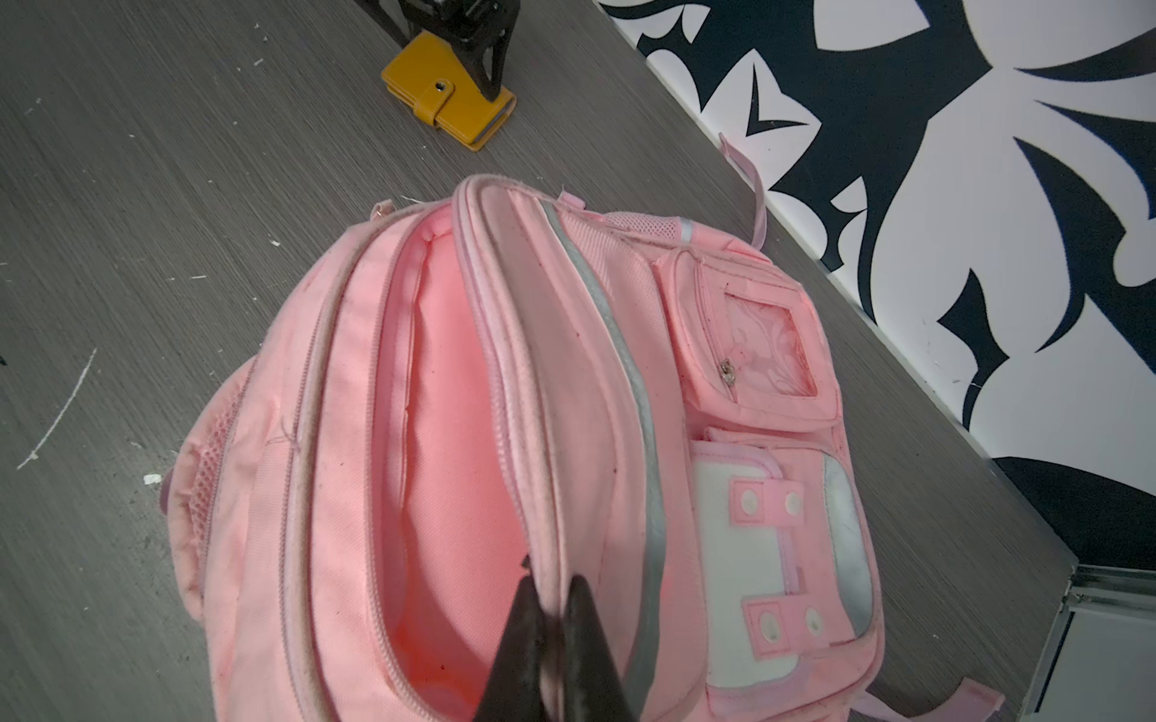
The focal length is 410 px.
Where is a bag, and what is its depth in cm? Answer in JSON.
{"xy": [543, 382], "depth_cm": 10.9}
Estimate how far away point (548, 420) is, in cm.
10.2
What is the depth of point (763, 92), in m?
0.433
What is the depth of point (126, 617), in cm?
24.6
